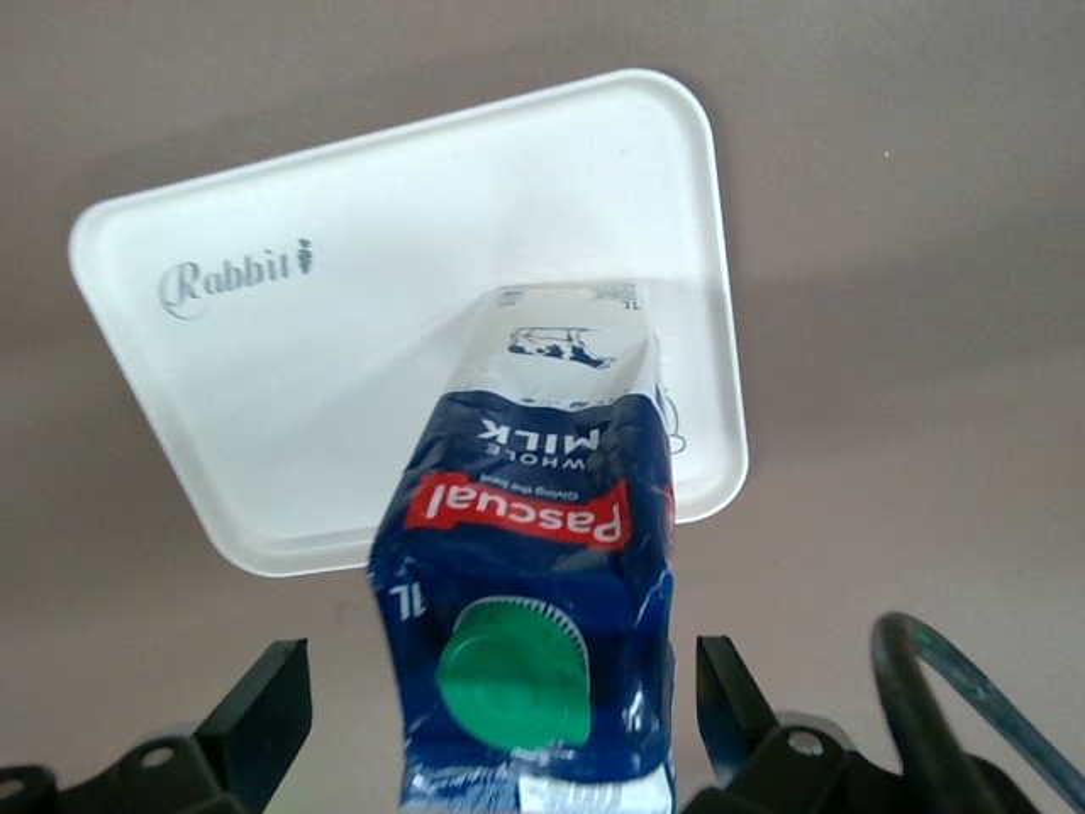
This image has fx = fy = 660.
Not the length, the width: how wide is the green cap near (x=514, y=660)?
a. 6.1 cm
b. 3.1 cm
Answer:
b. 3.1 cm
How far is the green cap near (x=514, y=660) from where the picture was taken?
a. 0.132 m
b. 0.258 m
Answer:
a. 0.132 m
